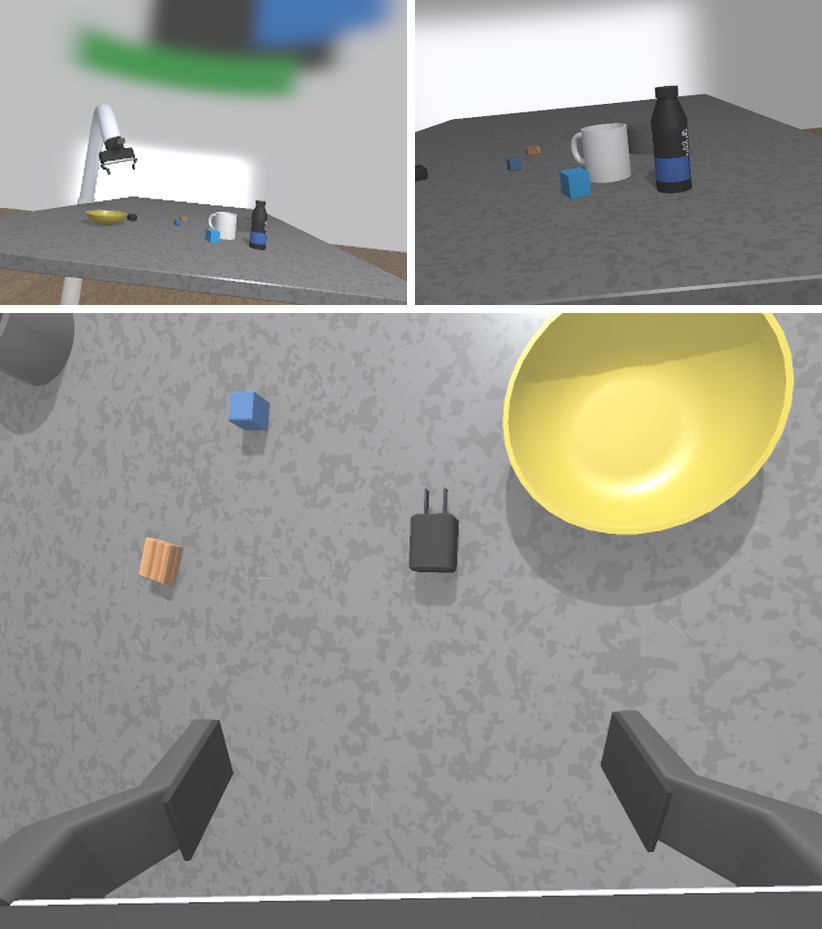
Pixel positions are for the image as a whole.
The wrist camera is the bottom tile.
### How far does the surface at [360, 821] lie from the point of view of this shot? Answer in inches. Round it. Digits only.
13

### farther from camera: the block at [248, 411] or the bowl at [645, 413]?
block

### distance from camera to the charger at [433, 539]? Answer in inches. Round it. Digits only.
11

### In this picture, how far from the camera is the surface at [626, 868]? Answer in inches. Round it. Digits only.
11

